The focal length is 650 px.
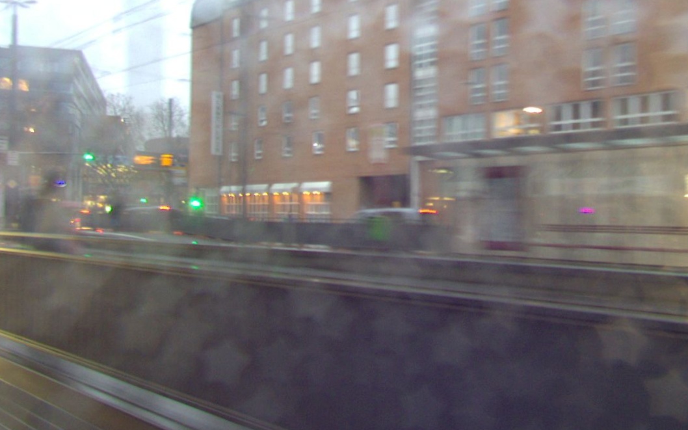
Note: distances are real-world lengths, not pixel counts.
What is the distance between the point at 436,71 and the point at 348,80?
27.5 feet

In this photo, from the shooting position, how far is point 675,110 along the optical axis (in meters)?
36.4

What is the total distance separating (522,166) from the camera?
15410 mm

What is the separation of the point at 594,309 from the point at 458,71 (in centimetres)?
3296

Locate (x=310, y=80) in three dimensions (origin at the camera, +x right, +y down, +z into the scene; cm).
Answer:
(-260, -1049, 5209)

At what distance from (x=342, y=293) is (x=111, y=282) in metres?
5.27

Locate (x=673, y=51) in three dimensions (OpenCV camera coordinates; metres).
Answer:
(16.66, -8.01, 31.38)

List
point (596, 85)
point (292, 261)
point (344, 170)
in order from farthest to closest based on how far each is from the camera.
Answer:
1. point (344, 170)
2. point (596, 85)
3. point (292, 261)

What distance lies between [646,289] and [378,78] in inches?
1482

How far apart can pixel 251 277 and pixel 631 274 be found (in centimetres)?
843

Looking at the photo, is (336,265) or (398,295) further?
(336,265)

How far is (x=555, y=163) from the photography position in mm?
15132

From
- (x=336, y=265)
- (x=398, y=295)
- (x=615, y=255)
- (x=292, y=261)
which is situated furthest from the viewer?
(x=292, y=261)

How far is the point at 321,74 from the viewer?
50957 mm

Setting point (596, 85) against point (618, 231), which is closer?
point (618, 231)

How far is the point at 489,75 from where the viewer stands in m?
39.4

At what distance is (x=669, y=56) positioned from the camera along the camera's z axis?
31507 mm

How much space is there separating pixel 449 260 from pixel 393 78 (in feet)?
101

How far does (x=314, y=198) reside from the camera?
171 feet

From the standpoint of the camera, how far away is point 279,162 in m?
54.7

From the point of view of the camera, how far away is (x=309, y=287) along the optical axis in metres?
13.4

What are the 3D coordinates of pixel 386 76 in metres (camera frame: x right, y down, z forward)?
(3.06, -9.61, 45.89)

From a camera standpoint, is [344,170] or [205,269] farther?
[344,170]
